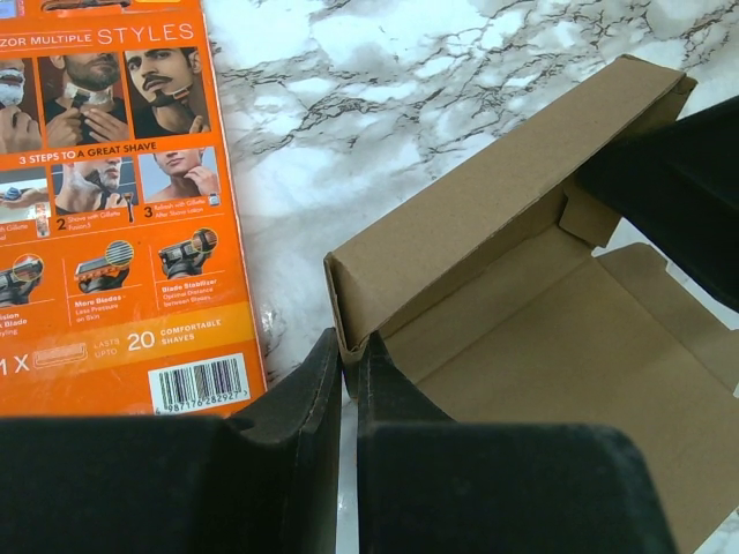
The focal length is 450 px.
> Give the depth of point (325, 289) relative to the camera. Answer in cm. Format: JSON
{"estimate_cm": 20.9}
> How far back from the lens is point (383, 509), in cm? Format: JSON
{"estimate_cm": 3.0}
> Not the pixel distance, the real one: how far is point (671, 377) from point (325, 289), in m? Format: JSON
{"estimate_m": 0.156}
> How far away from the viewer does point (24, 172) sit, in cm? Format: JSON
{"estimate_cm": 17.3}
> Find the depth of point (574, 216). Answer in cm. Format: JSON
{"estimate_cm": 20.7}
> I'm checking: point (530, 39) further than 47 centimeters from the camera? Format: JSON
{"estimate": false}
